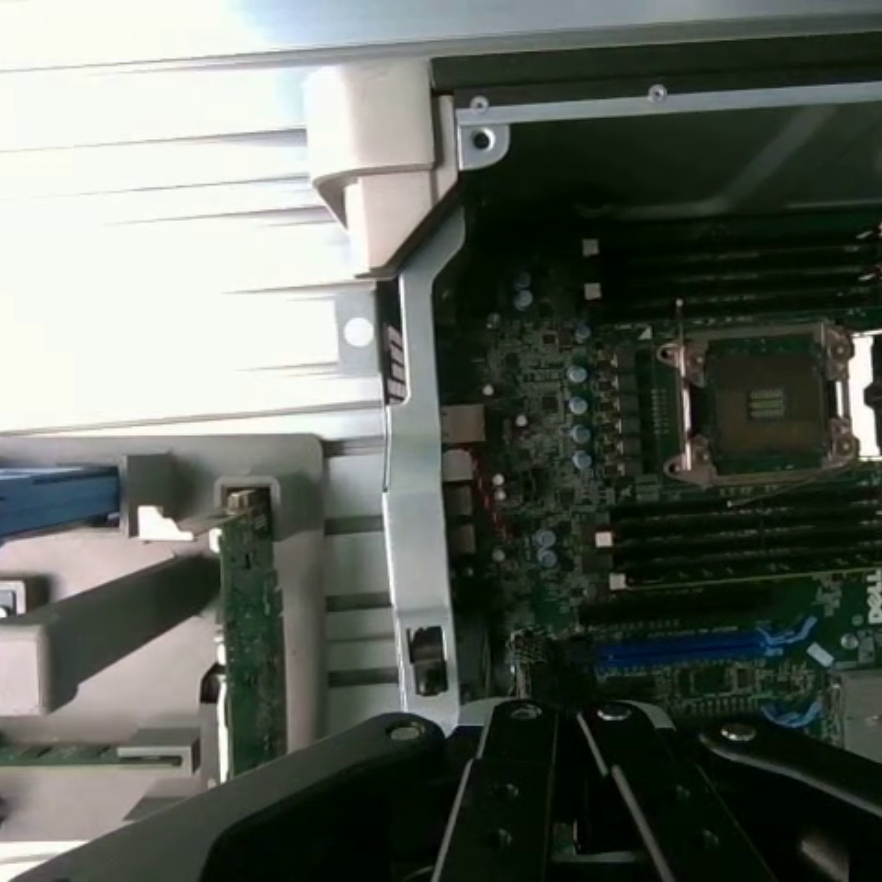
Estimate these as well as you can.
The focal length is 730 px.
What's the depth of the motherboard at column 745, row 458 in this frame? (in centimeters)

35.1 cm.

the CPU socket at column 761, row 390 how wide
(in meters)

0.081 m.

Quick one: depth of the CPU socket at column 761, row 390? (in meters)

0.351 m.

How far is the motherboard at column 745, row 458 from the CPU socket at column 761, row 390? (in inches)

1.3 in.

